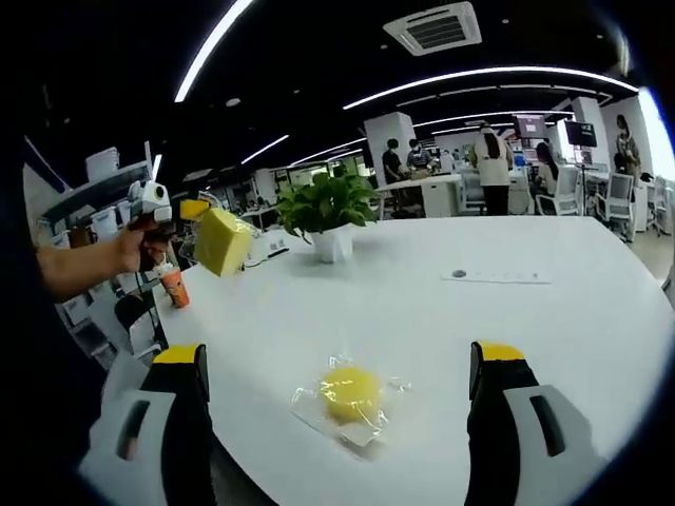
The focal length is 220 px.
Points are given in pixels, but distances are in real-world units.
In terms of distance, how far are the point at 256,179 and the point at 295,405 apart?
6.164 metres

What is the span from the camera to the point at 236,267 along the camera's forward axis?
0.312 meters

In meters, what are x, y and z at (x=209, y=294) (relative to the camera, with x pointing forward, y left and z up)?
(0.797, 0.541, -0.190)

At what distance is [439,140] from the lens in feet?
17.499

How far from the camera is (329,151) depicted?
566.5 centimetres

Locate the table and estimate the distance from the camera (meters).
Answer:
(506, 327), 0.298 meters

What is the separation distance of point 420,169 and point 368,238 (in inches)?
145.49

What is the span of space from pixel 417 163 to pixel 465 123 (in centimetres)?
268.2

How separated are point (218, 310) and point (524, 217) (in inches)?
50.53

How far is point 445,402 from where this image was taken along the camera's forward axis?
0.727 ft

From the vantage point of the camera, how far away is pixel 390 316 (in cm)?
44.4

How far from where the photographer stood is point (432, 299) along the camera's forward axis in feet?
1.492

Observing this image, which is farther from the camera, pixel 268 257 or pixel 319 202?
pixel 268 257

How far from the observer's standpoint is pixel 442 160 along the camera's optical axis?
15.698ft

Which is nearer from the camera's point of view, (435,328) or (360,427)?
(360,427)

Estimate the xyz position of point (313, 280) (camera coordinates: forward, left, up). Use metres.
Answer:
(0.707, 0.083, -0.103)

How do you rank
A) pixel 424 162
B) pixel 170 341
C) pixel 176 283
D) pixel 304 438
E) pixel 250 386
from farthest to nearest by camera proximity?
pixel 424 162 → pixel 176 283 → pixel 170 341 → pixel 250 386 → pixel 304 438

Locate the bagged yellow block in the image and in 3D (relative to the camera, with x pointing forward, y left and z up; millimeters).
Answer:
[350, 392], at (246, -15, -188)

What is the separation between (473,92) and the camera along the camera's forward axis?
137.46 inches
